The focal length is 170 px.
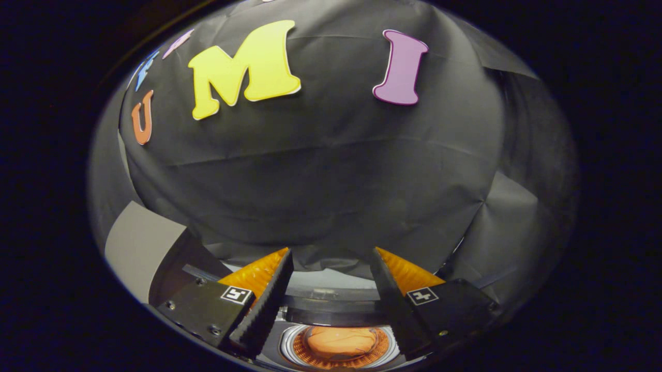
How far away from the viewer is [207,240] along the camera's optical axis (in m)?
0.95

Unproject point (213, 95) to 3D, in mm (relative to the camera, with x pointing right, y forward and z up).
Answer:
(-357, 301, 311)

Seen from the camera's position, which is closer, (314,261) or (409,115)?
(409,115)

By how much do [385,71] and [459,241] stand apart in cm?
67.9

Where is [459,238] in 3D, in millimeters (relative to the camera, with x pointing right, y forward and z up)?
(460, 461, -216)

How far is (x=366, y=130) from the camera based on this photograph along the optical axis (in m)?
0.43

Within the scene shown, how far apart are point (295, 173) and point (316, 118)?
8.27 inches

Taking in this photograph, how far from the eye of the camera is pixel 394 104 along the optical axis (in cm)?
37.3

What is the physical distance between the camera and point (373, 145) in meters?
0.46

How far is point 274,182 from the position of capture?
53.1 cm

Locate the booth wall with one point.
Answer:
[320, 180]

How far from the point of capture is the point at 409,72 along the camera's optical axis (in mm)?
291

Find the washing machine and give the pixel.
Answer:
(338, 345)

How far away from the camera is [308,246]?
90.4 cm

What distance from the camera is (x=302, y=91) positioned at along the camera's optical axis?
0.34m

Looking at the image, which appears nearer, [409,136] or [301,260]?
[409,136]

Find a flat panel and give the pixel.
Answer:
[139,243]

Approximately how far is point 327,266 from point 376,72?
1.17 meters

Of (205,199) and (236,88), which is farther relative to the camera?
(205,199)

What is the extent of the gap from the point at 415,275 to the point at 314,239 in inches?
29.81
